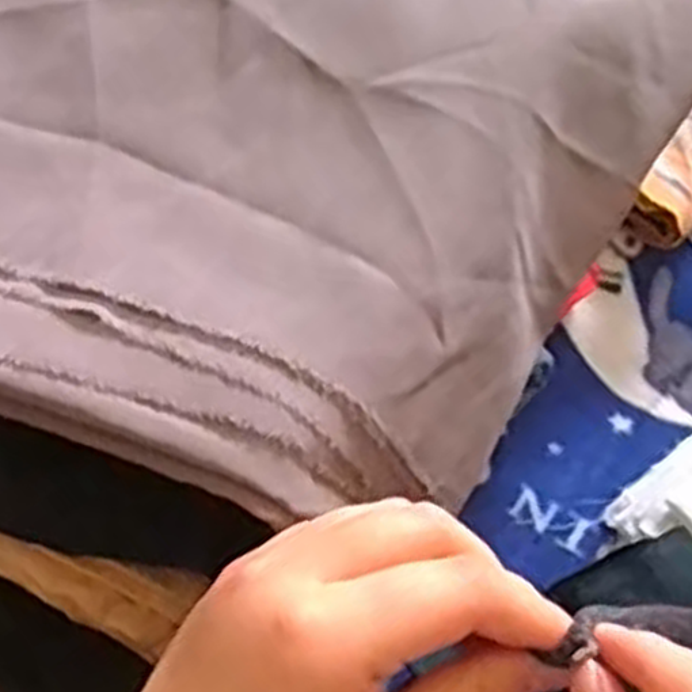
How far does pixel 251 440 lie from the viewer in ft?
0.979

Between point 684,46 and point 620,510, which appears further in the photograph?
point 620,510

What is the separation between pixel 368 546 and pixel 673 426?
0.403 metres

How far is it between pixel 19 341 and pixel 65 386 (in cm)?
2.4

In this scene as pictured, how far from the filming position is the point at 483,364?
35.1 cm

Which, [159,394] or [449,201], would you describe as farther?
[449,201]

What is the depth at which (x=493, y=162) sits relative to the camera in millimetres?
354

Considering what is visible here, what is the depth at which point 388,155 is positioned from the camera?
1.159 ft

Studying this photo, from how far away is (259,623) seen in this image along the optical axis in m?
0.240

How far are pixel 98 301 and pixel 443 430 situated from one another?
11.4cm

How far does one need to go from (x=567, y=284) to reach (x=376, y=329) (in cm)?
9.2

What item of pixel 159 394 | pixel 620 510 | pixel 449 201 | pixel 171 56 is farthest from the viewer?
pixel 620 510

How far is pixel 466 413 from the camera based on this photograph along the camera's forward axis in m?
0.349

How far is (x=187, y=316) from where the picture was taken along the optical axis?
321mm

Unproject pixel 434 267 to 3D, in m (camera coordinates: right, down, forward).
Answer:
(0.026, -0.023, 0.334)

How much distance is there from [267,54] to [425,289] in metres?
0.112

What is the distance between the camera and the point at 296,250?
1.116 feet

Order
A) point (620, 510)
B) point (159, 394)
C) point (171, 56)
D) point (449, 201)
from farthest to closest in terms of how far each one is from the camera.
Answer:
1. point (620, 510)
2. point (171, 56)
3. point (449, 201)
4. point (159, 394)

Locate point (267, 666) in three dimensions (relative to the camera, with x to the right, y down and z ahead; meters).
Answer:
(-0.017, 0.072, 0.236)

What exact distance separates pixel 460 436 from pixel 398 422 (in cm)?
3.1

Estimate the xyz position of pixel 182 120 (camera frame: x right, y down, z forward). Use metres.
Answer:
(-0.057, -0.078, 0.379)

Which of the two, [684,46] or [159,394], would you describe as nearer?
[159,394]

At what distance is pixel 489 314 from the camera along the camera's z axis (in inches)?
13.77
